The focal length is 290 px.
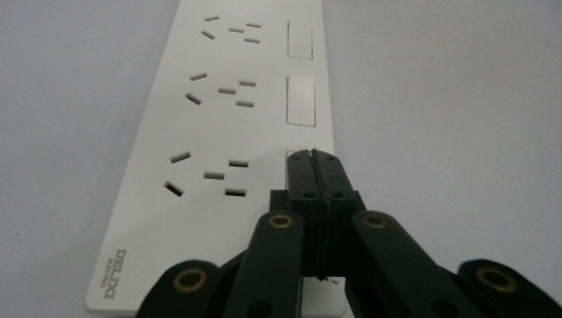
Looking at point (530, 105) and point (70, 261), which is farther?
point (530, 105)

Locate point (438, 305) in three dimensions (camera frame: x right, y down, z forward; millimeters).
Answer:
(27, 25, 49)

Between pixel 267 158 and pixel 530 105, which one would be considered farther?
pixel 530 105

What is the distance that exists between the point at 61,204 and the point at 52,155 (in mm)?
26

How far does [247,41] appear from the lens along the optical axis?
0.16 meters

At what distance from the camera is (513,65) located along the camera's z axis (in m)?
0.22

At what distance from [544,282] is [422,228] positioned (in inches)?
2.49

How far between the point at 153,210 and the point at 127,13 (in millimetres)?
150

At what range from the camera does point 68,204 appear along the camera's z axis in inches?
4.91

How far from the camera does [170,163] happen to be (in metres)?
0.12

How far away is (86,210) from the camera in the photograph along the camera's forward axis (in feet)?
0.41

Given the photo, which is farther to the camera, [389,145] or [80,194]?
[389,145]

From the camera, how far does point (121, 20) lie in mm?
183

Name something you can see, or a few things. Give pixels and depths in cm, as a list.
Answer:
- strip [219, 119]: 12.9 cm

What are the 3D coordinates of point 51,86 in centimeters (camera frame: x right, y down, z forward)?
(-12.3, -3.9, 15.2)

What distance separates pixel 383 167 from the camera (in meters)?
0.16

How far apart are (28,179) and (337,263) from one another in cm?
13.8

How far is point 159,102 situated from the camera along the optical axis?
5.06 inches
